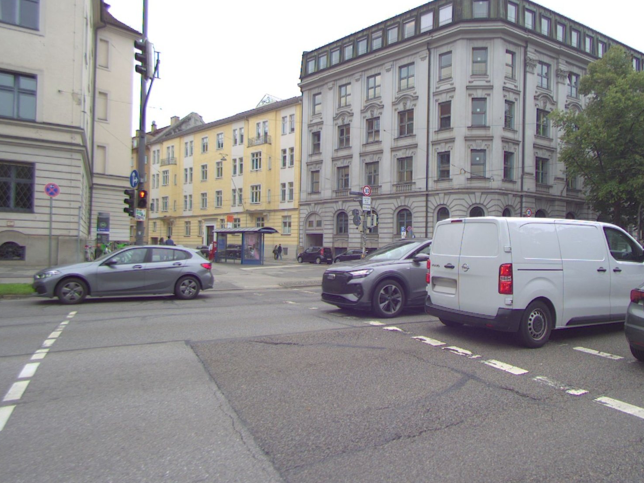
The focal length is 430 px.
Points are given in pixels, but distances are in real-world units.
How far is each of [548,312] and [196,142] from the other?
6259 centimetres

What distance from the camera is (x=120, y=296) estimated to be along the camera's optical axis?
12017 millimetres

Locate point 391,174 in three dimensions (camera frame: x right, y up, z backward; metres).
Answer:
(6.57, 6.03, -39.98)

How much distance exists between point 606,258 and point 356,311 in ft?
15.3

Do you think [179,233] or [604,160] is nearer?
[604,160]

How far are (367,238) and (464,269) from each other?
119 ft

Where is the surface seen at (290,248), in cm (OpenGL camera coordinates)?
(-357, -76, -4967)

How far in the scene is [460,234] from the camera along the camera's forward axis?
577cm

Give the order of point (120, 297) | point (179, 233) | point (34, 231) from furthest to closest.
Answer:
point (179, 233) → point (34, 231) → point (120, 297)

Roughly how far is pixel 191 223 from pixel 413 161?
37440 mm

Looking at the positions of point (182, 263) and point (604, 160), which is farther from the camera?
point (604, 160)

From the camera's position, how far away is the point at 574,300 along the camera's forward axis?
21.1ft

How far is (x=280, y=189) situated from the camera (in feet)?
170

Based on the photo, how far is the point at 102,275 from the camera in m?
11.4

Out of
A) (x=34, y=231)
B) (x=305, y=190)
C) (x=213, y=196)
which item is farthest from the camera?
(x=213, y=196)

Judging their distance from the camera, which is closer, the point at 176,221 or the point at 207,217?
the point at 207,217

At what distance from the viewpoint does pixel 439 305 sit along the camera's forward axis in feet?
19.6

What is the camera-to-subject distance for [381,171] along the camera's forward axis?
4087cm

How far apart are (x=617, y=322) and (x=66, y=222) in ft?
75.4

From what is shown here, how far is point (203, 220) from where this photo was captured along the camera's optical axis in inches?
2425

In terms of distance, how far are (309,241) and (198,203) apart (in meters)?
21.8

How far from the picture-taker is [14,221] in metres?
20.6

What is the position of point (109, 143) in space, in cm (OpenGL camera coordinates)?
(-1719, 770, -3621)
